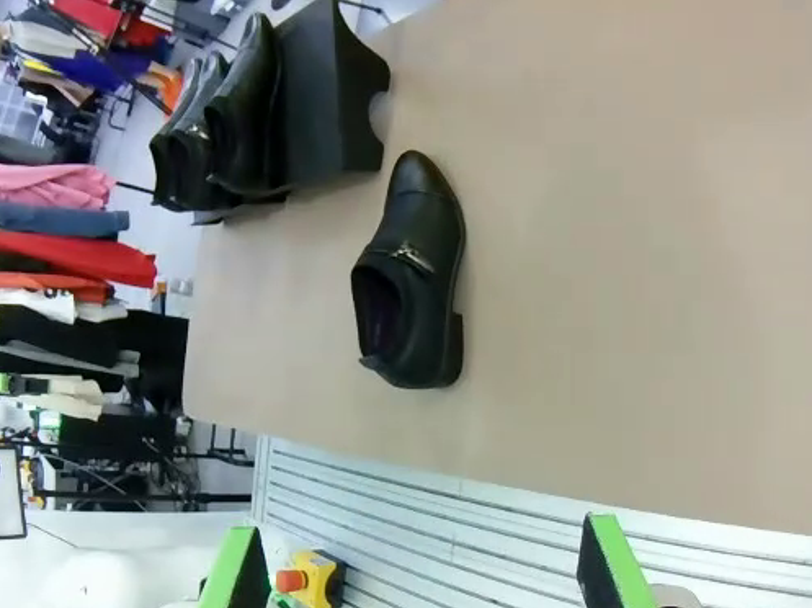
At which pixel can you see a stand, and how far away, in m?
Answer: x=334, y=84, 0.68 metres
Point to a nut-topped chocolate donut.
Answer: I don't see a nut-topped chocolate donut.
